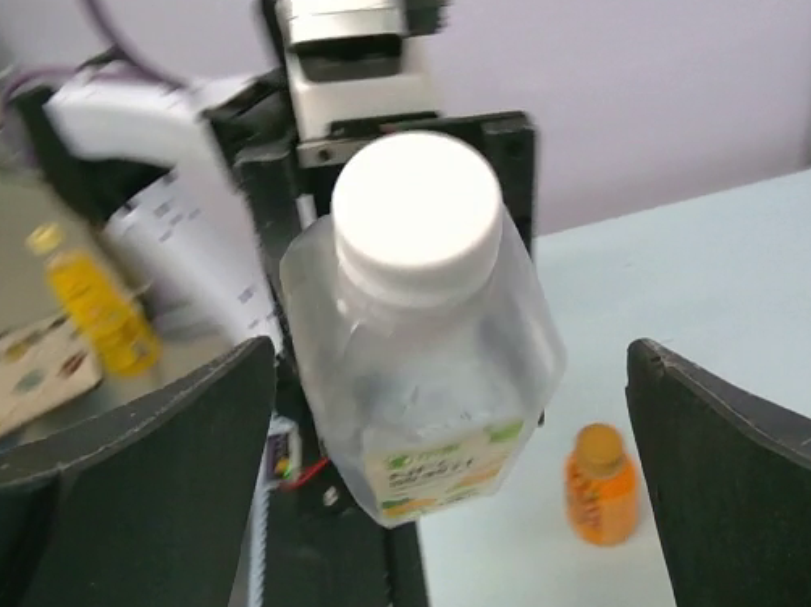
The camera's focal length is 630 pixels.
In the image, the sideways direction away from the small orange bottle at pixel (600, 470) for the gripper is left.
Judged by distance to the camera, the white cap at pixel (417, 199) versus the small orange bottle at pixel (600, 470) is closer.
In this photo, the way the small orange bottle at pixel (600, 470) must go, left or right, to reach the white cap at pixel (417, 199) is left.
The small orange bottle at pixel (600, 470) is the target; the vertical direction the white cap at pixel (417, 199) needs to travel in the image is down.
